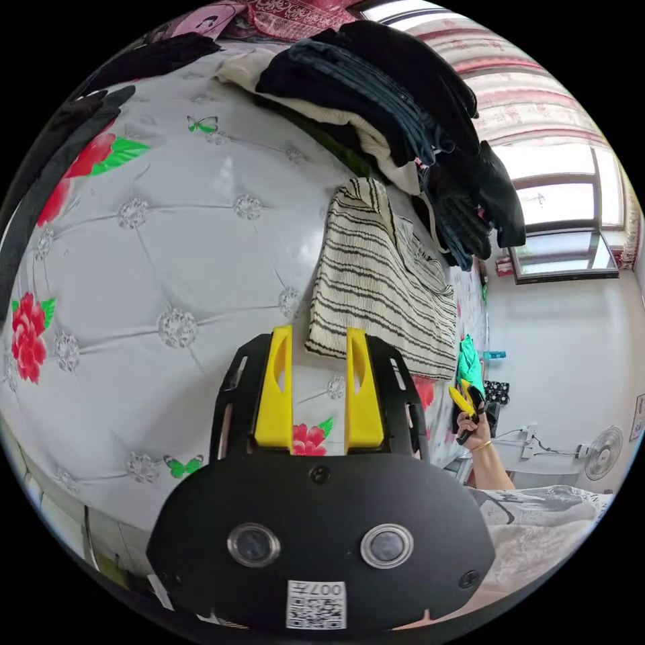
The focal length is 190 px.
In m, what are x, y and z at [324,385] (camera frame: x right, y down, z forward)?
(0.001, 0.072, 0.236)

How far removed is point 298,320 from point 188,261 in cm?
13.4

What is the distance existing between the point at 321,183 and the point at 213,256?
8.42 inches

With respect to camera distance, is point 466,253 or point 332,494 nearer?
point 332,494

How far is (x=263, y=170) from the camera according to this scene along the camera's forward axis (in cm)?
19.0

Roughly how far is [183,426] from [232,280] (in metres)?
0.149

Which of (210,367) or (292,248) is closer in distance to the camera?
(210,367)

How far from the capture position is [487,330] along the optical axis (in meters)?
1.644

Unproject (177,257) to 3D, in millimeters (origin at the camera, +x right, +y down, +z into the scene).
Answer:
(-135, -66, 138)

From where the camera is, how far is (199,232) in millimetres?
149

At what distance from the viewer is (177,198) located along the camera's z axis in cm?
13.0

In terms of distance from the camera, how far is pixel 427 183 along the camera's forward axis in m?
0.464

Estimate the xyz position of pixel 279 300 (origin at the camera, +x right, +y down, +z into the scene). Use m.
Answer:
(-0.048, -0.031, 0.206)

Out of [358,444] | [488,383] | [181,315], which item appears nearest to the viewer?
[358,444]

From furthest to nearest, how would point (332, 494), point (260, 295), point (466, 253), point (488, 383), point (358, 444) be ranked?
point (488, 383)
point (466, 253)
point (260, 295)
point (358, 444)
point (332, 494)

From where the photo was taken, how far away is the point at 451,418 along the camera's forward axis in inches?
26.09

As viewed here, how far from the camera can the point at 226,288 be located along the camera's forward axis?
0.554ft

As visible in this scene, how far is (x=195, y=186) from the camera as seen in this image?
140mm

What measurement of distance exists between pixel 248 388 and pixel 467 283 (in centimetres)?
137.7

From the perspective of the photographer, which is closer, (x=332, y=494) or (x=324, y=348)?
(x=332, y=494)

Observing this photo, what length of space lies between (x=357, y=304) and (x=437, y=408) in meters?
0.500

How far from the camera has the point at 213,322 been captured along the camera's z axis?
0.526ft

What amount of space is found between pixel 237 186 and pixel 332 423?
1.064 ft
